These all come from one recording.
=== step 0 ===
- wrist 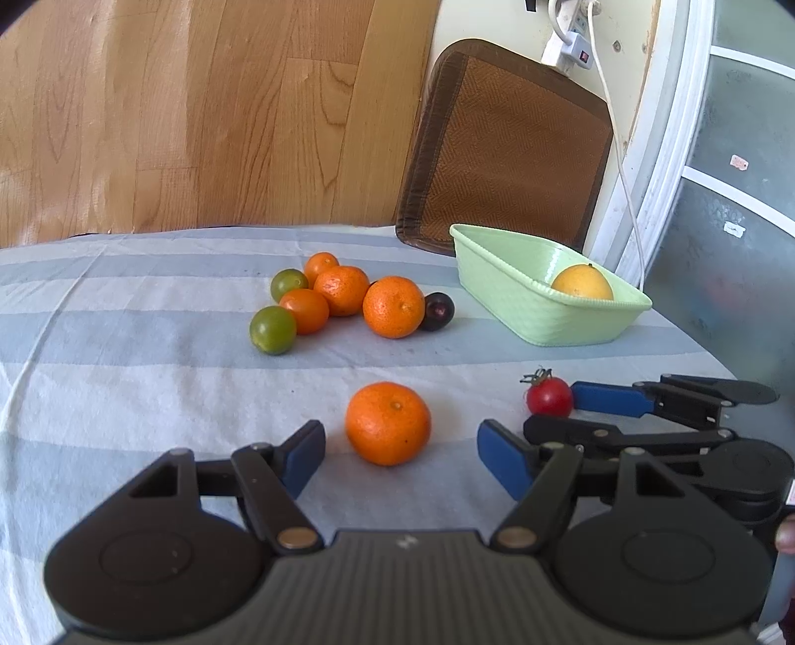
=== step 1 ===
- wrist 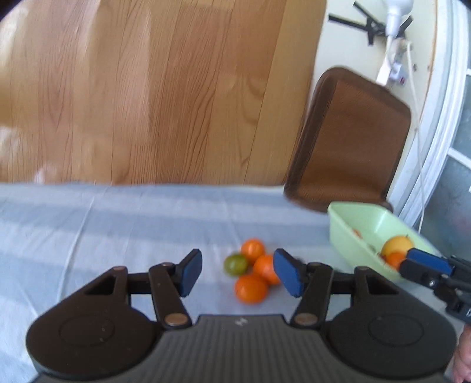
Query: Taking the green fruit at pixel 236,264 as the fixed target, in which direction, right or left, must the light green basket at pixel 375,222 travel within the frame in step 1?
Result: left
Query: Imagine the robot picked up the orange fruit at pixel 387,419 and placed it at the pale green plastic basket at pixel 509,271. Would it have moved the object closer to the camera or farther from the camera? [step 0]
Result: farther
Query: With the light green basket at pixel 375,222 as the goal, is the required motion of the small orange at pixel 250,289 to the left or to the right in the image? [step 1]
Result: right
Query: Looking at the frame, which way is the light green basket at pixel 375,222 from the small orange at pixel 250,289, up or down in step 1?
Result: up
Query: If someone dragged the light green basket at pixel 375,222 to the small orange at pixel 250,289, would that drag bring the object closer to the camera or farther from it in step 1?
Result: closer
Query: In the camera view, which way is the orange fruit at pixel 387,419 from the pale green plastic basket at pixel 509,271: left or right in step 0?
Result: left
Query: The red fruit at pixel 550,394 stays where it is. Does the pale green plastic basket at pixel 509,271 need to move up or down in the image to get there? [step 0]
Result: down
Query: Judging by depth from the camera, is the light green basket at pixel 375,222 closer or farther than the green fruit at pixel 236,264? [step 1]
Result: farther
